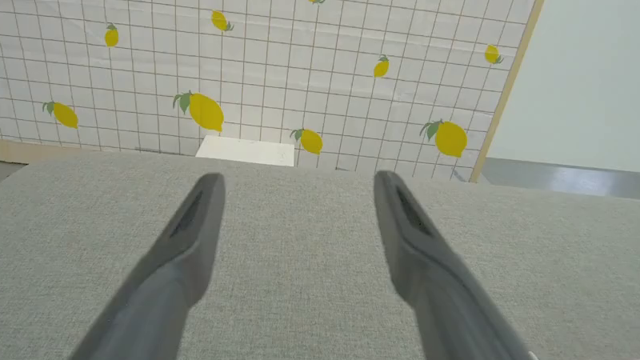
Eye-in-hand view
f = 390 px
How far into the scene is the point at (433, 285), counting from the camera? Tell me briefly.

0.082 metres.

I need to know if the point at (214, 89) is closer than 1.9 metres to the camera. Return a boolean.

True

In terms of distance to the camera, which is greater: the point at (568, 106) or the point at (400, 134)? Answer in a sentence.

That would be the point at (568, 106).

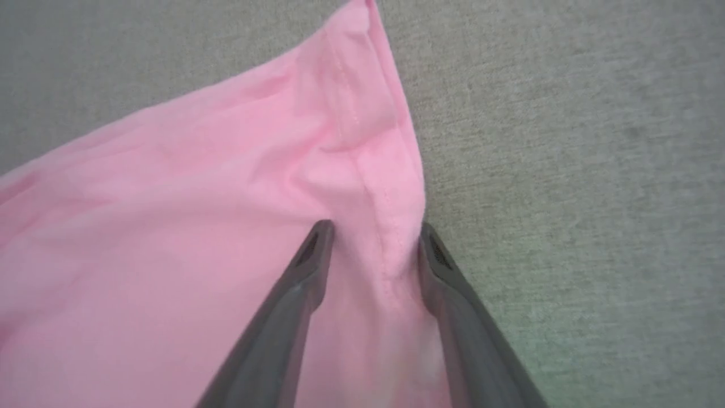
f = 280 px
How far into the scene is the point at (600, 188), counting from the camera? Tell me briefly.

0.084 metres.

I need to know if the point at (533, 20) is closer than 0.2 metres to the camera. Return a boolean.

True

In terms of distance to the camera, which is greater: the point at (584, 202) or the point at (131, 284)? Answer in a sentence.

That would be the point at (131, 284).

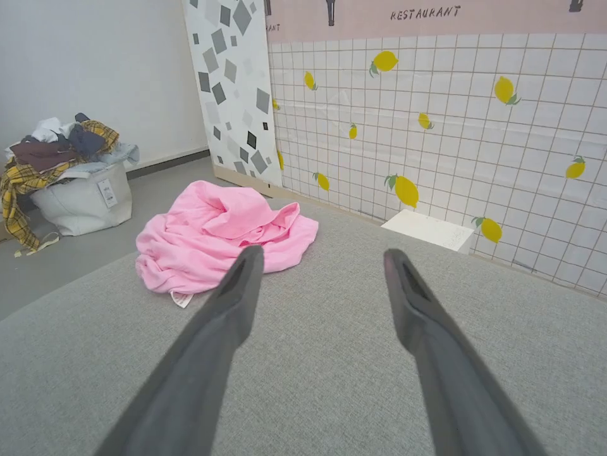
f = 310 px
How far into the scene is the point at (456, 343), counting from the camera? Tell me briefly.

0.071 metres.

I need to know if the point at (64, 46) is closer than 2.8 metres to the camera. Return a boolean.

True

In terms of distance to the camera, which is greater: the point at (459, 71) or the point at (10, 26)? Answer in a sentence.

That would be the point at (10, 26).

